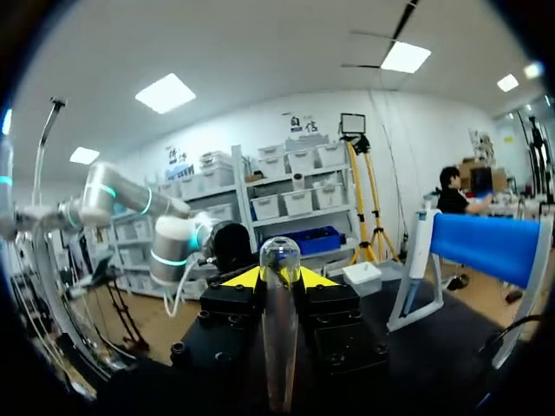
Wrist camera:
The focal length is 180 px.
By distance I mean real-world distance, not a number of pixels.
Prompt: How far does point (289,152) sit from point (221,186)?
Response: 2.7 ft

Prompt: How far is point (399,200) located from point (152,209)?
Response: 8.9 ft

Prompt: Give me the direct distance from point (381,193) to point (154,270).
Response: 8.4 ft

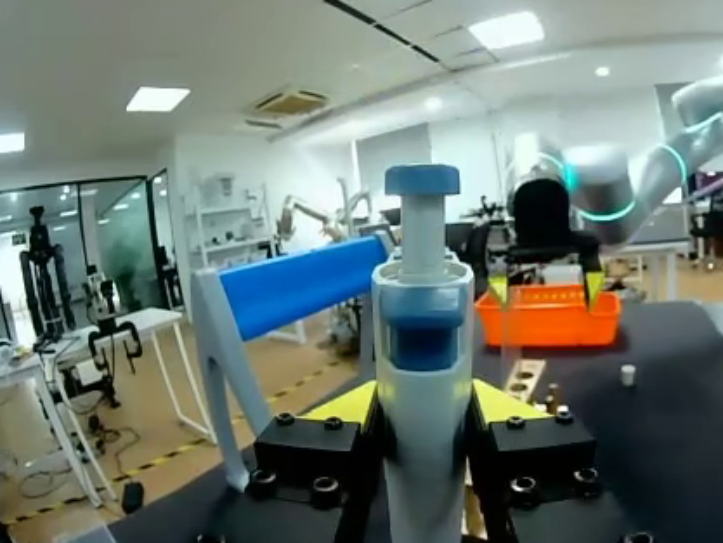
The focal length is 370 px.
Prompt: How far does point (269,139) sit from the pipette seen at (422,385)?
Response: 19.5 ft

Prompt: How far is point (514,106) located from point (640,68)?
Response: 6.8 ft

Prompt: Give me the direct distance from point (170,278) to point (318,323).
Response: 10.3 ft

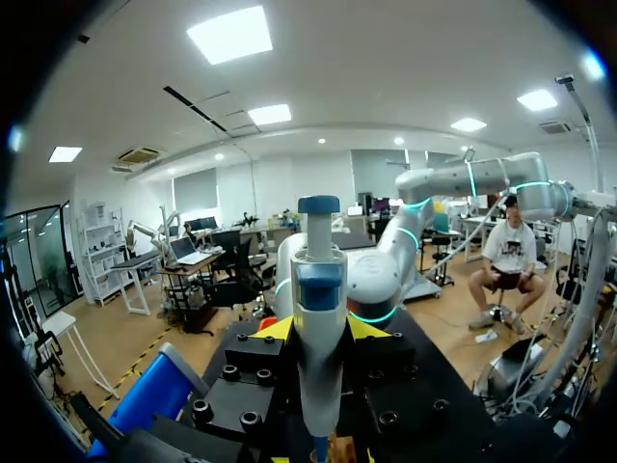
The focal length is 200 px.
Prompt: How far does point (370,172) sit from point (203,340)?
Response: 17.2 ft

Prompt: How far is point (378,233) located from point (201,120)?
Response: 13.8 ft

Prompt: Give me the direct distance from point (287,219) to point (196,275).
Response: 7.0 ft

